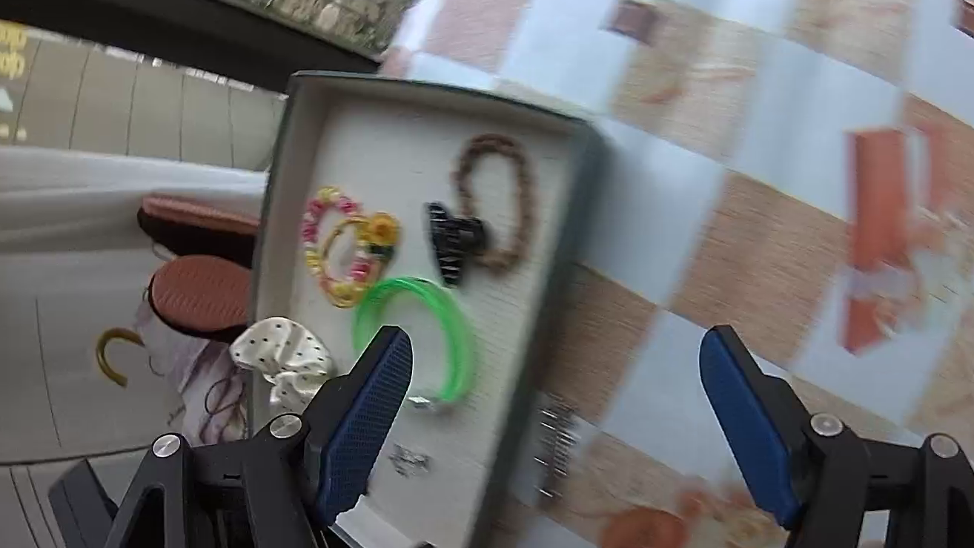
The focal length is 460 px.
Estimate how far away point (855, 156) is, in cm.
16.0
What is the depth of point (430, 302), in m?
0.218
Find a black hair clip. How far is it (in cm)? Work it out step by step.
Position in the image: (456, 239)
Edges: (433, 246), (486, 231)
Span in pixels = √((486 - 433)² + (246 - 231)²) = 55 px
True span ≈ 2.8 cm
Distance from the camera = focal length · true span / span in pixels = 460 · 2.8 / 55 = 23.4 cm
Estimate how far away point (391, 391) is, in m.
0.098
